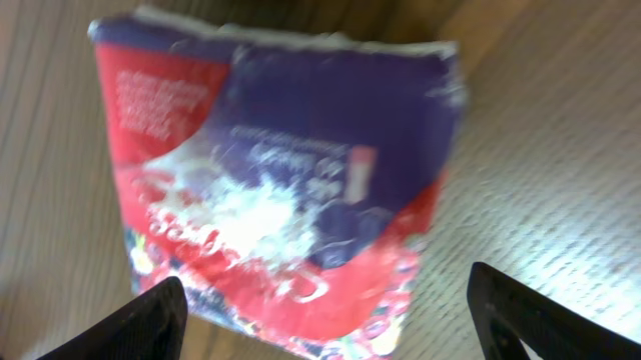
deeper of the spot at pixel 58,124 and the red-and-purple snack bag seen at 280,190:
spot at pixel 58,124
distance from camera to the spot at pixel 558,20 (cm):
11.0
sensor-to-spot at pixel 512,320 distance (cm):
7.4
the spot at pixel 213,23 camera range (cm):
15.3
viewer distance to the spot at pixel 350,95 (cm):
9.6
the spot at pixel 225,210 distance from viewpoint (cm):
11.7
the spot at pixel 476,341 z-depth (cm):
16.3
